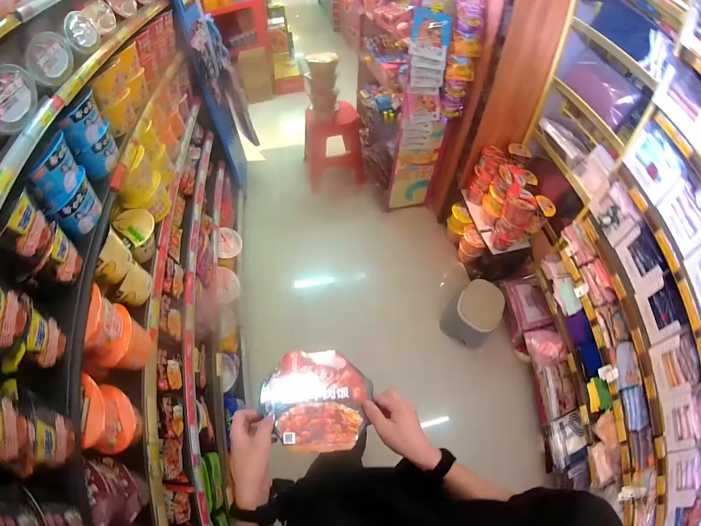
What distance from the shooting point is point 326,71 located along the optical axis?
51.68 inches

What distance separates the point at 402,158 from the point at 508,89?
637 mm

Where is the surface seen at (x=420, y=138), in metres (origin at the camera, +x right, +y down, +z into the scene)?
(0.327, -0.575, 1.355)

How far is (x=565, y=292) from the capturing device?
3.820 feet

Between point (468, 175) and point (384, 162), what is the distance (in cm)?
46.0

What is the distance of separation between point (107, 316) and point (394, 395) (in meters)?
0.55

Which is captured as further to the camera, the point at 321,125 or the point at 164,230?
the point at 321,125

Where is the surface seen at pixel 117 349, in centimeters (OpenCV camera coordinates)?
(-48.0, 17.6, 50.4)

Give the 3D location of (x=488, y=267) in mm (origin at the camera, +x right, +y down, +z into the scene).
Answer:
(723, 18, 1538)

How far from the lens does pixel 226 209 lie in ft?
5.23

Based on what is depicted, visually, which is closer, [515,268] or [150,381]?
[150,381]

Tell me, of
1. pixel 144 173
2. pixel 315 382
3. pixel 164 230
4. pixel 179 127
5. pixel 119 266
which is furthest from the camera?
pixel 179 127

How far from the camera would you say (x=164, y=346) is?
76.6 cm

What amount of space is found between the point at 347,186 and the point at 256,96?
133.1cm

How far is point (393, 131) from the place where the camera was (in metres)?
1.42

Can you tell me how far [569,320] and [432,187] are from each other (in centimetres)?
99.7

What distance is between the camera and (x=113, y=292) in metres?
0.57

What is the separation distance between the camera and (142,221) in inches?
28.68

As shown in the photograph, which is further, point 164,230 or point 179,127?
point 179,127

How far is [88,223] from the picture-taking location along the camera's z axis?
18.61 inches

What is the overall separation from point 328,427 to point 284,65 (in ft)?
9.57

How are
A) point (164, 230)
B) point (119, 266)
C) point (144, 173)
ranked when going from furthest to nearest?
1. point (164, 230)
2. point (144, 173)
3. point (119, 266)

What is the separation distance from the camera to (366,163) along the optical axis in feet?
5.89
